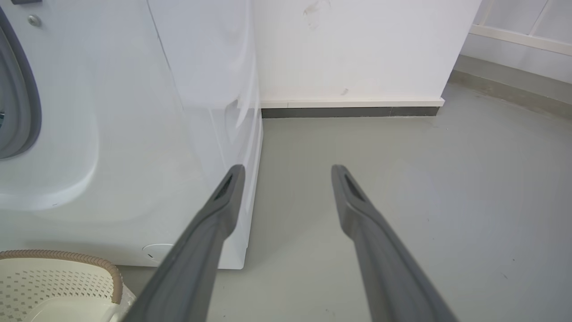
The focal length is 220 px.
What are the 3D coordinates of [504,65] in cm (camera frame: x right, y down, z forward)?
(111.9, -47.5, 107.2)

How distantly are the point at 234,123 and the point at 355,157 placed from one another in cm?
45.6

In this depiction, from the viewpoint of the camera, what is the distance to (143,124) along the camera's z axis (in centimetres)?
20.0

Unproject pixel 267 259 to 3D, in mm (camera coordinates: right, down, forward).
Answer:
(-38, 220, 476)

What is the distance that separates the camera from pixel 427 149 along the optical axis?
71.6 cm

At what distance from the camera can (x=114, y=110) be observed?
0.620ft

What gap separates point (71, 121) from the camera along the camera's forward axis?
22.1 cm

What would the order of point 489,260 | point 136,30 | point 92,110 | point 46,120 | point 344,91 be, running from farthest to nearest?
point 344,91, point 489,260, point 46,120, point 92,110, point 136,30

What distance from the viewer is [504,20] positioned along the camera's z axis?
0.985m

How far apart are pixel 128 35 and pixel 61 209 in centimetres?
30.2

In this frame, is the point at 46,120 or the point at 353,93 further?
the point at 353,93

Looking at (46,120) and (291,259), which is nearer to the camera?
(46,120)

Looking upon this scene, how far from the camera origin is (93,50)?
155 mm

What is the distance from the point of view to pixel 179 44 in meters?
0.183

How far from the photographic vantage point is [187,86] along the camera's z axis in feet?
0.653

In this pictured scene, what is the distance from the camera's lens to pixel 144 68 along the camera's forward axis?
16.5 cm

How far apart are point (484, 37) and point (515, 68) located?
21.7cm

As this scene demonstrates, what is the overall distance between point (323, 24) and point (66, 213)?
758mm

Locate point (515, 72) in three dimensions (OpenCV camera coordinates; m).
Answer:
(1.117, -0.418, 1.012)

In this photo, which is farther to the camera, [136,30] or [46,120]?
[46,120]

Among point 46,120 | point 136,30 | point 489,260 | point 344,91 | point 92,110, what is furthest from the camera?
point 344,91

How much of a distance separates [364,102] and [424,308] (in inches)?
33.39

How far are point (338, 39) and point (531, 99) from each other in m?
0.878
